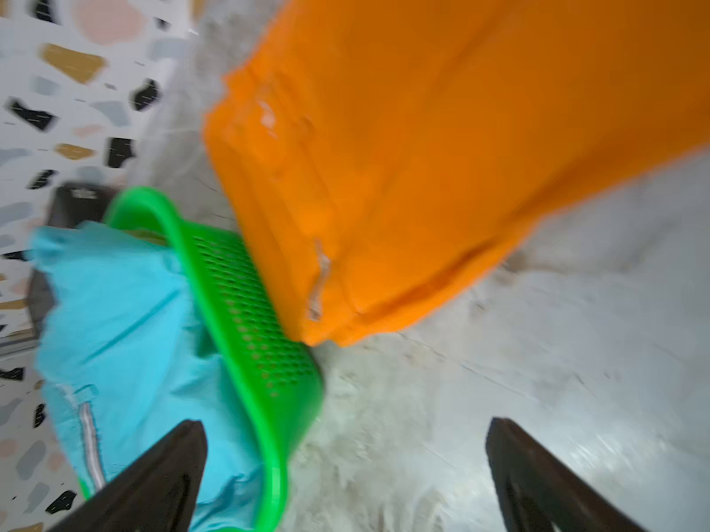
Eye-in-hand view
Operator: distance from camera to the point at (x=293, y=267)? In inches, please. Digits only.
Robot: 9.1
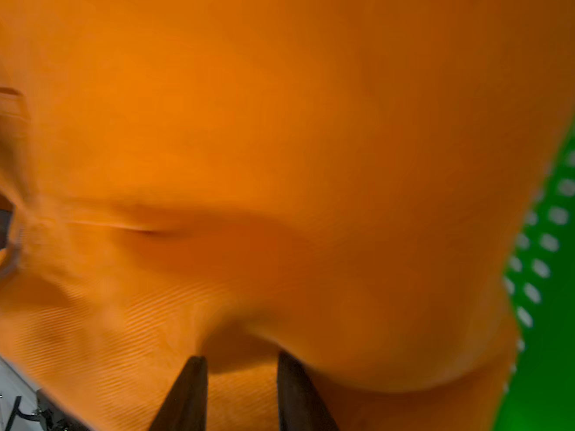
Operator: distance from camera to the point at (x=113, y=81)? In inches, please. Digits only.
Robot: 3.1
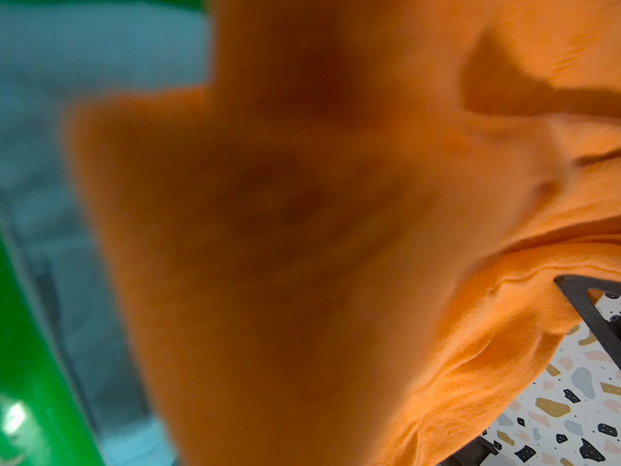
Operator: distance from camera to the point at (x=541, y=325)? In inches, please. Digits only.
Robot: 7.4
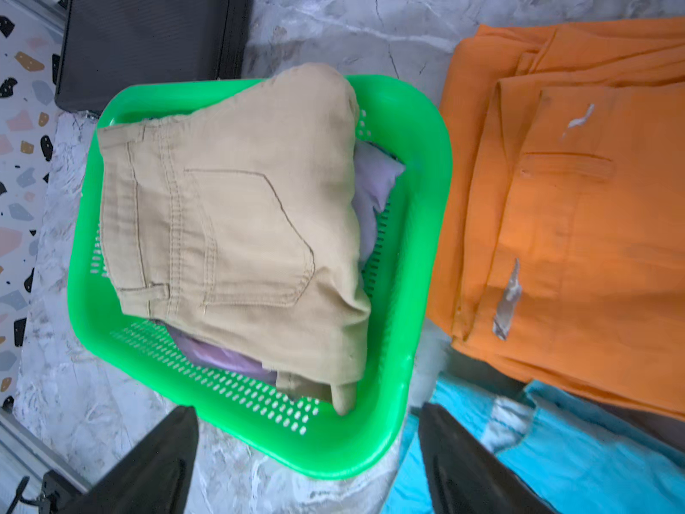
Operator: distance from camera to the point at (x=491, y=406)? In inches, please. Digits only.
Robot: 9.0
